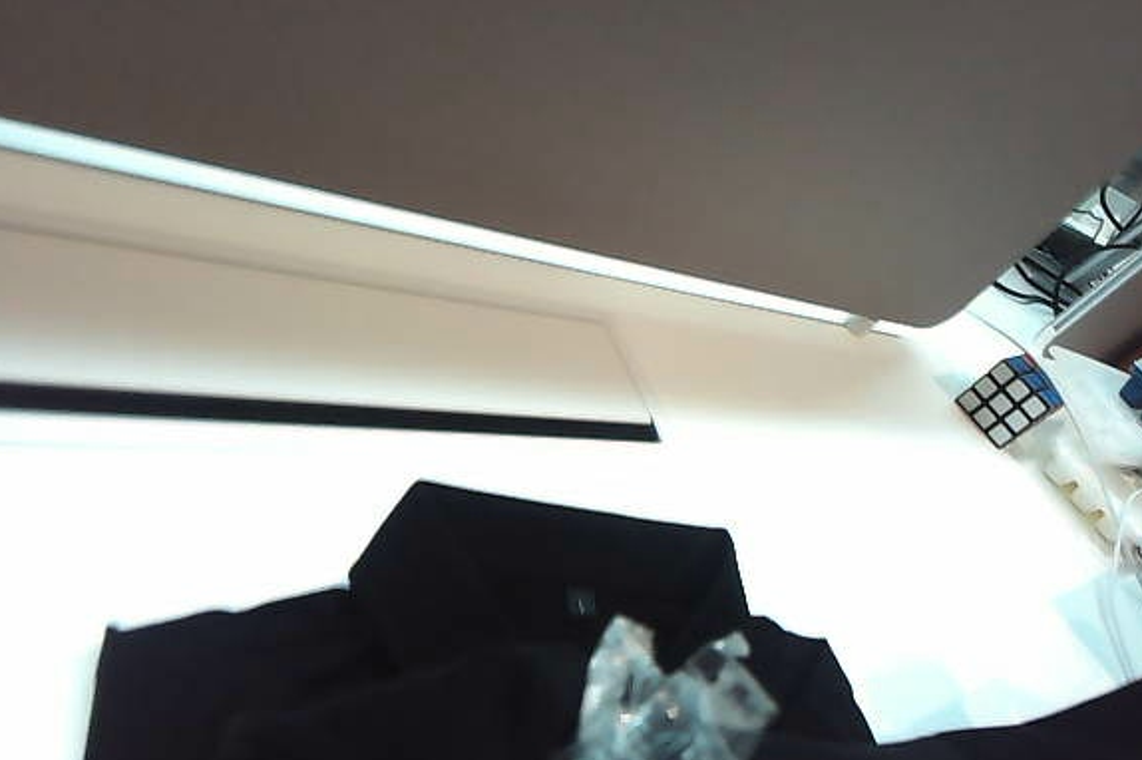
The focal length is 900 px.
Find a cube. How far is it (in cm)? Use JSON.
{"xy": [1007, 402], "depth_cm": 80.5}
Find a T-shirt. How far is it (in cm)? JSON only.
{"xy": [478, 621], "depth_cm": 34.8}
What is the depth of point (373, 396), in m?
0.412
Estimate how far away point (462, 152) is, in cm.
48.3
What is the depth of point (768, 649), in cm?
43.5
